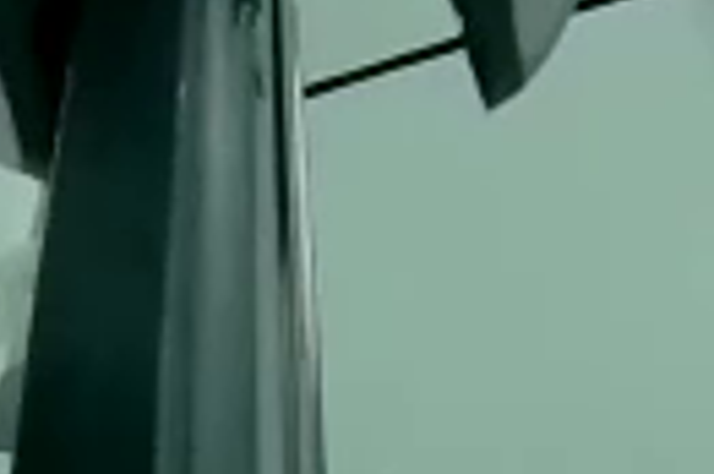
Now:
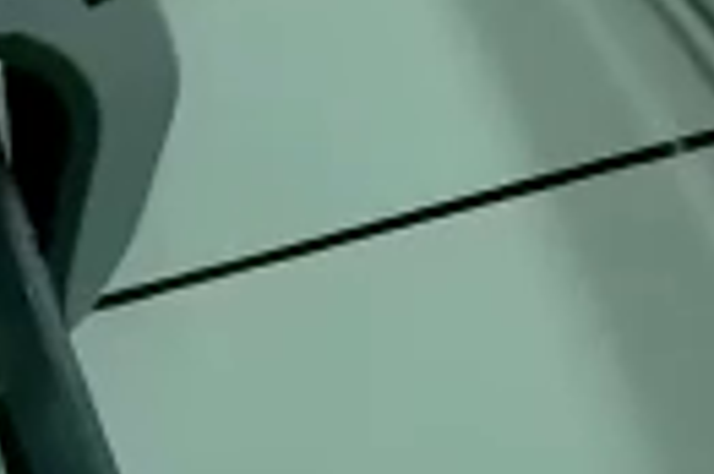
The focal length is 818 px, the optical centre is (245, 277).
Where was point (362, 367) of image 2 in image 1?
[514, 171]
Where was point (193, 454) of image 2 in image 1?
[337, 267]
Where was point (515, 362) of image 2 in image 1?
[681, 163]
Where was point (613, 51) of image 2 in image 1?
out of view
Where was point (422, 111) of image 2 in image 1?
out of view
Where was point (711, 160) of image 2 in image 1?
out of view
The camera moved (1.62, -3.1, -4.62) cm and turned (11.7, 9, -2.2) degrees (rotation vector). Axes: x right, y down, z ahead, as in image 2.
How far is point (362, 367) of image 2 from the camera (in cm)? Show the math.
In image 1: (514, 171)
Lens distortion: too large to triangulate
Depth by eye ≈ 95.3 cm
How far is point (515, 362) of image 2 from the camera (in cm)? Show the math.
In image 1: (681, 163)
Lens distortion: too large to triangulate
Depth by eye ≈ 89.9 cm
